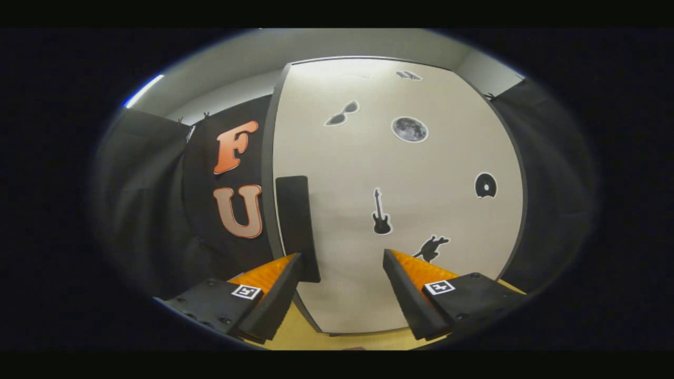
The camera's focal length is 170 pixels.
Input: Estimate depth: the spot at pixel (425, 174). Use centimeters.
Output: 23.9 cm
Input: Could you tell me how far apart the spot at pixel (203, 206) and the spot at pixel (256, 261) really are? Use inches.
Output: 19.0 in
